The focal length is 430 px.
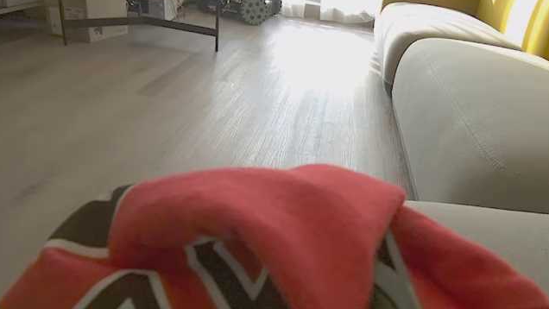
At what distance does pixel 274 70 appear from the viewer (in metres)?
2.229

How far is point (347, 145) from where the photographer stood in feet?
4.832

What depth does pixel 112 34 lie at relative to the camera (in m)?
2.551

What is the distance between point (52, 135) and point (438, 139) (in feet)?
3.737

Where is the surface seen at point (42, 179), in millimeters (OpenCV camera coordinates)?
(-574, 63, 1176)

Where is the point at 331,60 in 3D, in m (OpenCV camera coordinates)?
(0.333, -0.549, 2.504)

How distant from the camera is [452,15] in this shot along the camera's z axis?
6.708 feet

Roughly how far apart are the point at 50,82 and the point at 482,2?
2328 mm

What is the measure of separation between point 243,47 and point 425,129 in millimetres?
1746

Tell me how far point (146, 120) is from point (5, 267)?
0.737m

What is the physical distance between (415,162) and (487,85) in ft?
0.850

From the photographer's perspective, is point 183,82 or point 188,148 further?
point 183,82

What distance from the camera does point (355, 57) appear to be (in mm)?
2639

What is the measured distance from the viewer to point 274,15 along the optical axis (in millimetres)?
3736

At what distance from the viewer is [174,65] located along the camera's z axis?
2.161 m

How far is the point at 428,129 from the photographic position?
39.38 inches

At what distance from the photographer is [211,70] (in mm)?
2134

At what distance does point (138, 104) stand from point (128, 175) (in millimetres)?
515

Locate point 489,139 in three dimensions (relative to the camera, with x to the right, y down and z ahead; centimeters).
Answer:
(38.1, -2.5, 72.2)
